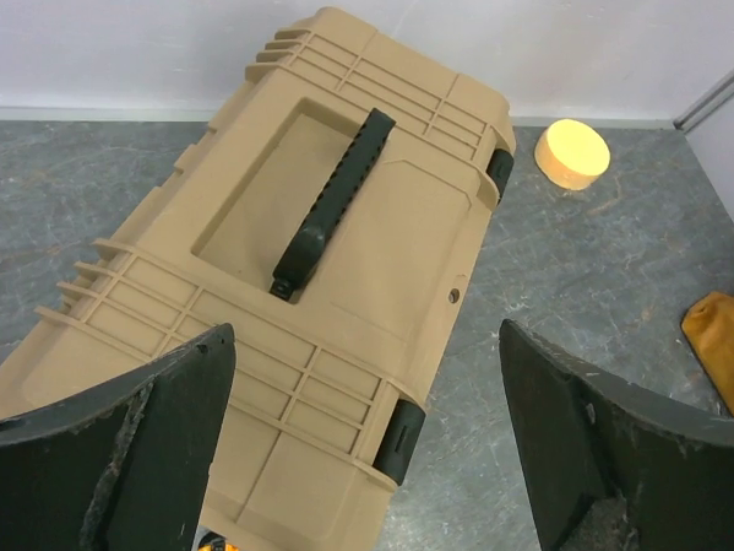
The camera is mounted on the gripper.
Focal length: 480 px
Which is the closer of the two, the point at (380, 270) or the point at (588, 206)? the point at (380, 270)
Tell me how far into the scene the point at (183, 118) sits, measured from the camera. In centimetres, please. 61.6 centimeters
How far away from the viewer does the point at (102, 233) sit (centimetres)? 52.8 centimeters
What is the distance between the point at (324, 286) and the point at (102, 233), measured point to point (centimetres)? 33.5 centimeters
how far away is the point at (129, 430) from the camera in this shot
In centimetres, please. 8.5 centimeters
